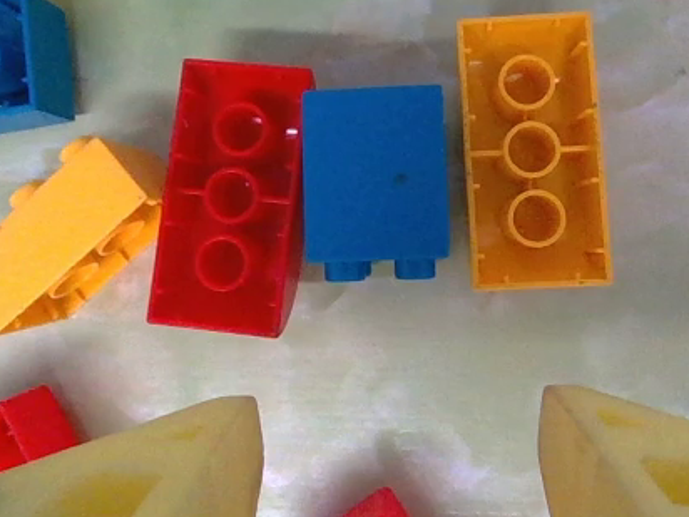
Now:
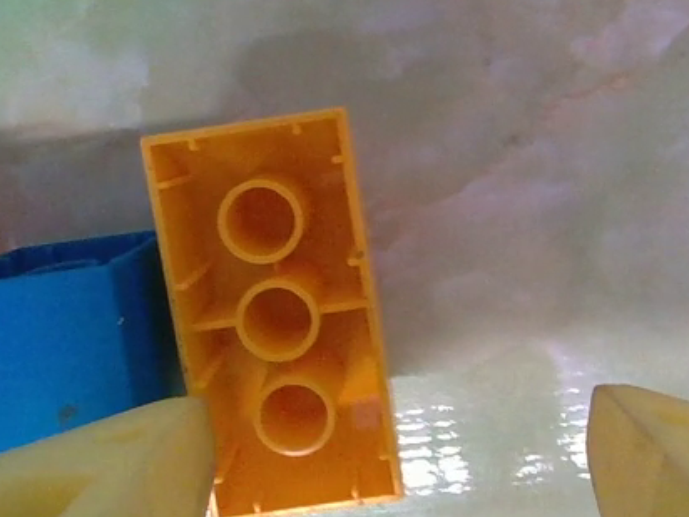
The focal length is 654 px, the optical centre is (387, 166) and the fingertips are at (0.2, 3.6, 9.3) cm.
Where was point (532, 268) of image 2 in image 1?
out of view
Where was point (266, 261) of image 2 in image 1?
[529, 108]
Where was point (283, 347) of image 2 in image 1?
[532, 169]
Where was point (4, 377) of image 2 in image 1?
[366, 148]
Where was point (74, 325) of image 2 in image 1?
[416, 120]
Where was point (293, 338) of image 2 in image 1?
[538, 166]
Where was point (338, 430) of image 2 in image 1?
[566, 232]
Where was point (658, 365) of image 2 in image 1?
out of view
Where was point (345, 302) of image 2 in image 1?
[575, 146]
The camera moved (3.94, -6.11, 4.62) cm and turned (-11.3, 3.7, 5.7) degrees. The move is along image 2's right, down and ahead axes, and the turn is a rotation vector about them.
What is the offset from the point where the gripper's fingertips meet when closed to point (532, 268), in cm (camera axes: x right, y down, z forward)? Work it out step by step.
Match in image 1: out of view, so can't triangulate
Depth ≈ 12.5 cm
Right of the camera = (x - centre x) × depth / focal length = (532 - 387) × 12.5 / 654 = 2.8 cm
Down from the camera = (y - centre y) × depth / focal length = (268 - 166) × 12.5 / 654 = 1.9 cm
From the fingertips = (right, down, depth) - fingertips = (2.8, 1.9, 12.5) - (0.2, 3.6, 9.3) = (2.6, -1.7, 3.2) cm
Is that point where the fingertips would close? no
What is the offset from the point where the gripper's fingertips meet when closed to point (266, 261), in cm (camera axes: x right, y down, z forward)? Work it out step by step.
Match in image 1: (529, 108)
Lens distortion: small
Corrected for the turn = (529, 108) rotated by (11.3, -3.7, -5.7) degrees = (477, -37)
Parallax in y = -37 - 261 = -298 px
Pixels from centre = -37 - 166 = -203 px
Depth = (focal length × move down - pixels from centre × move ahead) / parallax = (654 × (-6.11) - (-203) × 4.62) / (-298) = (-3995.94 - (-937.86)) / (-298) = -3058.08 / (-298) = 10.3 cm
Right of the camera = (x - centre x) × depth / focal length = (266 - 387) × 10.3 / 654 = -1.9 cm
Down from the camera = (y - centre y) × depth / focal length = (261 - 166) × 10.3 / 654 = 1.5 cm
From the fingertips = (right, down, depth) - fingertips = (-1.9, 1.5, 10.3) - (0.2, 3.6, 9.3) = (-2.1, -2.1, 1.0) cm
Is that point where the fingertips would close? no
